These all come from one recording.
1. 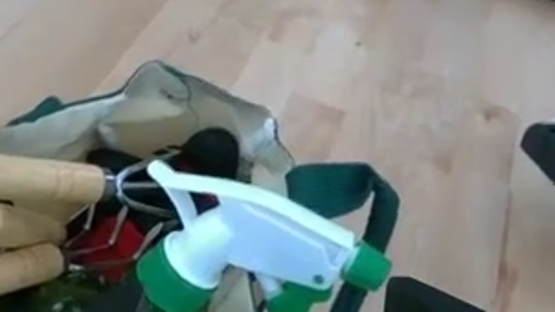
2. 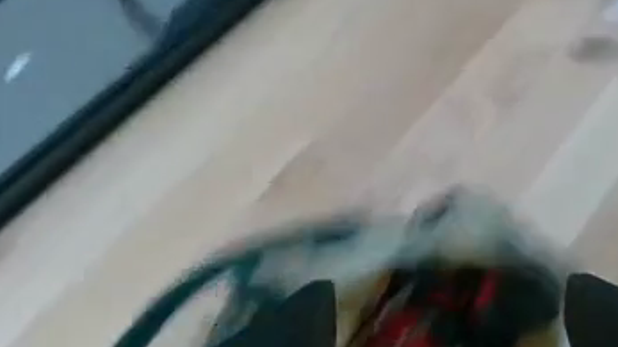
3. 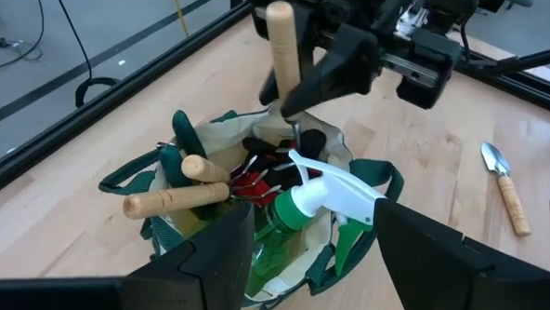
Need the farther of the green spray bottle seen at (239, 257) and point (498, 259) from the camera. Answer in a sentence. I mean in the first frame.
Point (498, 259) lies farther out.
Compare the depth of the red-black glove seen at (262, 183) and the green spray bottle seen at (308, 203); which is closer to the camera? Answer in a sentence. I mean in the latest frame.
It looks like the green spray bottle is nearer.
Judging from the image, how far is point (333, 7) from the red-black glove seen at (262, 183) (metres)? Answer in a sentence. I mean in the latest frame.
I get 0.152 m.
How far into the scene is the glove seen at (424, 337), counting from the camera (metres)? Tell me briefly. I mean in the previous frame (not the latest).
Roughly 0.257 m from the viewpoint.
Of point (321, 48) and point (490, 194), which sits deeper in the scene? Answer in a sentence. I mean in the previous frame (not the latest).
It's point (321, 48).
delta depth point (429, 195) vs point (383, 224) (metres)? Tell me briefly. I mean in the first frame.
About 0.207 m.
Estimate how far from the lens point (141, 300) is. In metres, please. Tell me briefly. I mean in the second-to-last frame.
About 0.383 m from the camera.
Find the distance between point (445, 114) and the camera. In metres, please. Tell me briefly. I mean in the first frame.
Estimated at 0.537 m.
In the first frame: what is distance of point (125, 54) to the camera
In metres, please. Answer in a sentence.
Point (125, 54) sits about 0.501 m away.
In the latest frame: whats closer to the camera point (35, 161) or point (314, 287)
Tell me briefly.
Looks like point (314, 287).
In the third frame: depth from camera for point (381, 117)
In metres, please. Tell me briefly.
Approximately 0.514 m.
